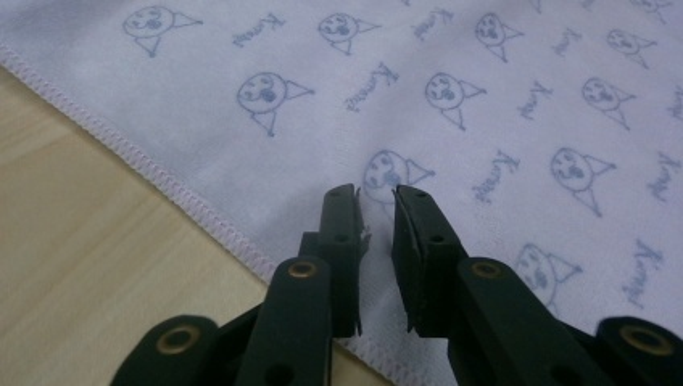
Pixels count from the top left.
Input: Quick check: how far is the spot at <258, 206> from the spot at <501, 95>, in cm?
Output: 12.8 cm
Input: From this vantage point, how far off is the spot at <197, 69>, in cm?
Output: 13.3 cm
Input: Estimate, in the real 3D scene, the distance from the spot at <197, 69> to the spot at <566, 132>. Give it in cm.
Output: 16.6 cm
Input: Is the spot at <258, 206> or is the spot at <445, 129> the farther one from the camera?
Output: the spot at <445, 129>
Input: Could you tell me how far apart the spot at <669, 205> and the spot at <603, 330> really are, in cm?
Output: 14.4 cm
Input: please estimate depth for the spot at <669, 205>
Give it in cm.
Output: 15.3 cm
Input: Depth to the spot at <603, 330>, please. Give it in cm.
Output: 5.5 cm
